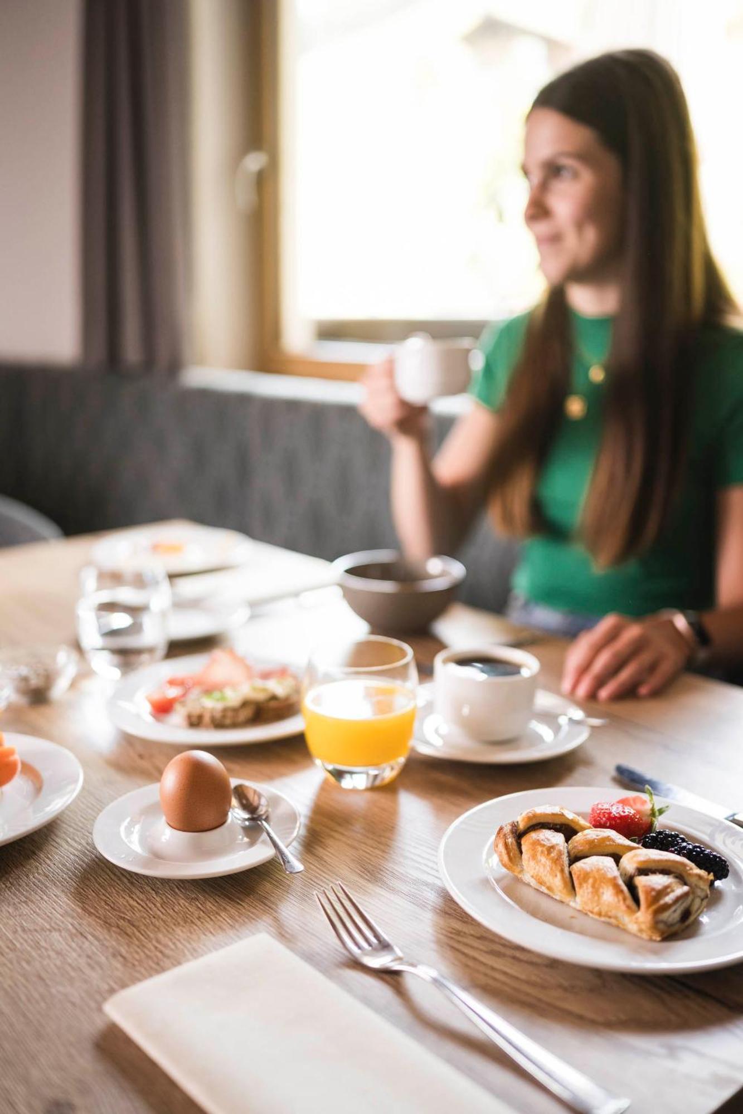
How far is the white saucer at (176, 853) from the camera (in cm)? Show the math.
Endpoints: (92, 830), (299, 832)
Actual size ≈ 16.4 cm
Apparent size = √((299 - 92)² + (832 - 830)²) = 207 px
Focal length ≈ 1010 px
Distance = focal length · actual size / apparent size = 1010 · 16.4 / 207 = 80.0 cm
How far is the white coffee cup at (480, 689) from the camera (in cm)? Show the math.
Endpoints: (434, 695), (535, 695)
Actual size ≈ 10.1 cm
Apparent size = 535 - 434 = 101 px
Distance = focal length · actual size / apparent size = 1010 · 10.1 / 101 = 101.0 cm
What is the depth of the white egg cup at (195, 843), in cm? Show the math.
Endpoints: (146, 840), (243, 843)
Actual size ≈ 7.7 cm
Apparent size = √((243 - 146)² + (843 - 840)²) = 97 px
Distance = focal length · actual size / apparent size = 1010 · 7.7 / 97 = 80.2 cm
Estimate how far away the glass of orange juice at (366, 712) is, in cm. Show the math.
Endpoints: (360, 638), (360, 790)
Actual size ≈ 14.1 cm
Apparent size = 790 - 638 = 152 px
Distance = focal length · actual size / apparent size = 1010 · 14.1 / 152 = 93.7 cm
